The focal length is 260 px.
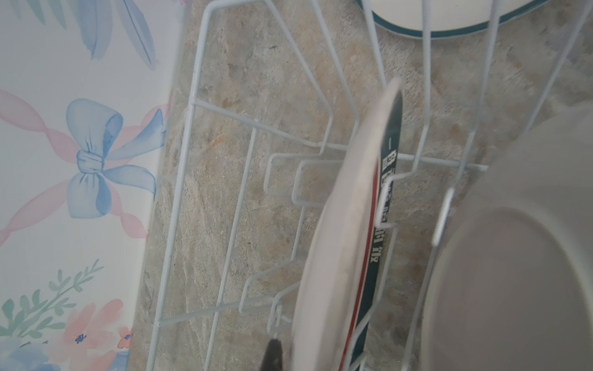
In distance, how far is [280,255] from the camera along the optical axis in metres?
0.262

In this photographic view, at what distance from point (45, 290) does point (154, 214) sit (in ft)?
0.498

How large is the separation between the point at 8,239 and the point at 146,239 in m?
0.151

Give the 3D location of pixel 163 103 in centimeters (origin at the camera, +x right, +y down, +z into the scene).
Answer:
(-20.1, -11.4, 39.7)

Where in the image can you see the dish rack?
[180,189]

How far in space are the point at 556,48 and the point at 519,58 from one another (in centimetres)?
1.7

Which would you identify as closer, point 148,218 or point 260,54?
point 260,54

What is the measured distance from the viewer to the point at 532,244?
0.289 ft

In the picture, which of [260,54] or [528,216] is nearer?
[528,216]

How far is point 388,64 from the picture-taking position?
221mm

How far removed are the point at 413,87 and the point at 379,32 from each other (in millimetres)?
54

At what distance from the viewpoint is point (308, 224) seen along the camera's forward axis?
24.9 centimetres

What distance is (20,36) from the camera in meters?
0.269

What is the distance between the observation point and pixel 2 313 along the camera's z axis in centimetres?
28.8

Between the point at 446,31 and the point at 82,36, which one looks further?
the point at 82,36

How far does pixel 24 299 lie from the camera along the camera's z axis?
30.2cm

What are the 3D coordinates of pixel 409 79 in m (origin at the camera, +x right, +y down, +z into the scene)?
(0.086, -0.075, 0.211)

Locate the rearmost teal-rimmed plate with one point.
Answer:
(340, 246)

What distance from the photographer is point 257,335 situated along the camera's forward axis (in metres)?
0.268
